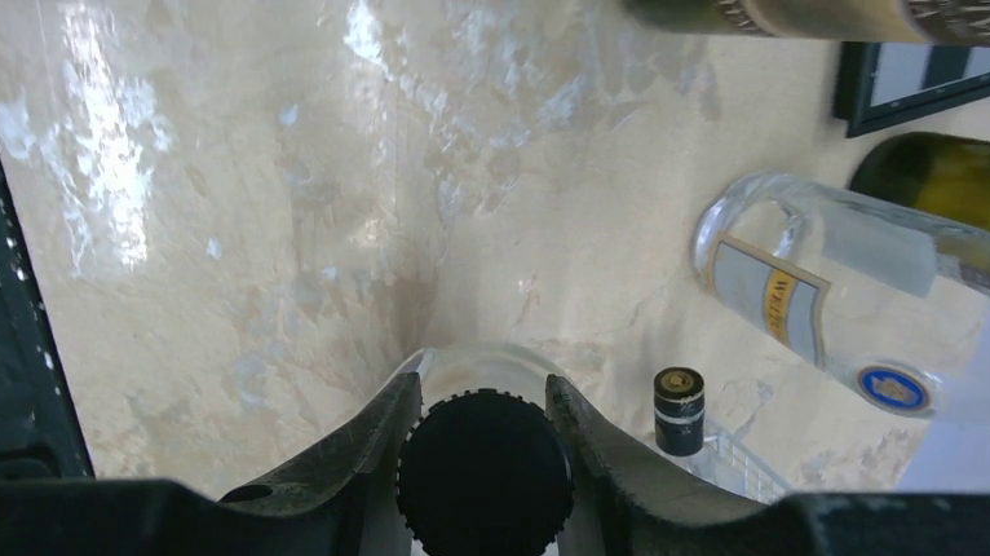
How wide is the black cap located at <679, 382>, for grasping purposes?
1.1 inches.
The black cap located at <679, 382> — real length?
2.1 inches.
